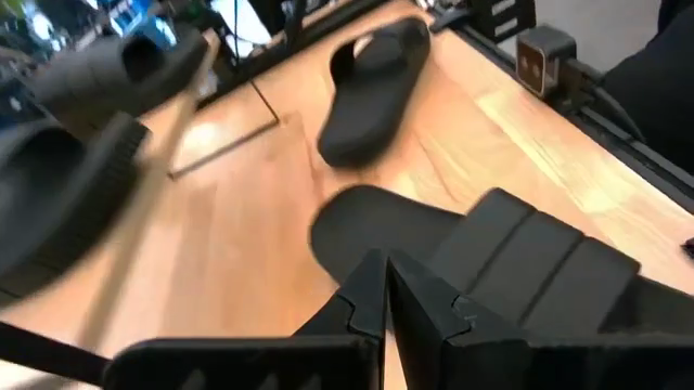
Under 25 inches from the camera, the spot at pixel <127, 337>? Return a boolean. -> True
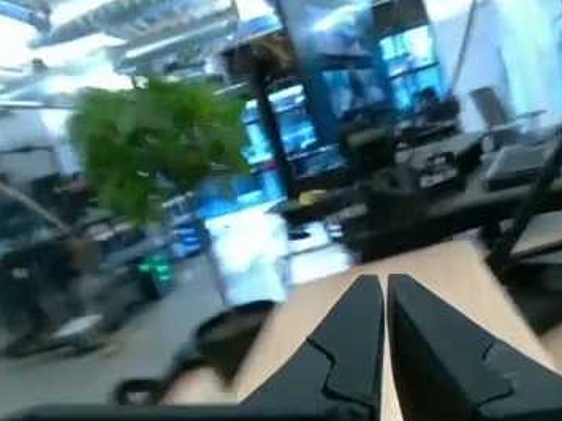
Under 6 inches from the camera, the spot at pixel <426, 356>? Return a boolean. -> True
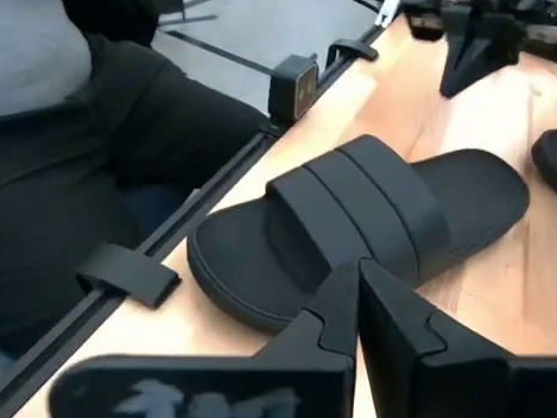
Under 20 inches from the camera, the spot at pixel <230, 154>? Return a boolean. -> False
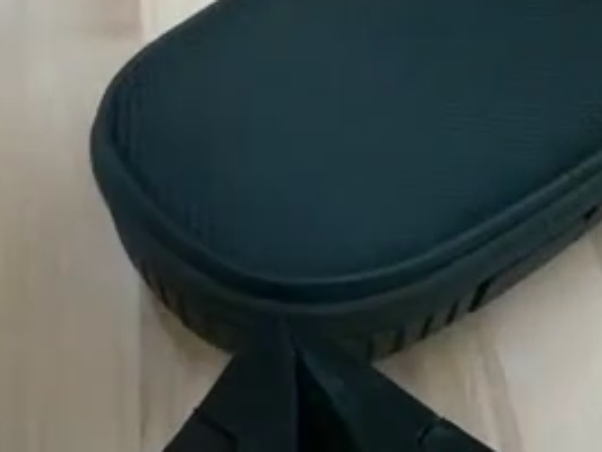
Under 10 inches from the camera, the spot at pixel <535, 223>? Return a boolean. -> True
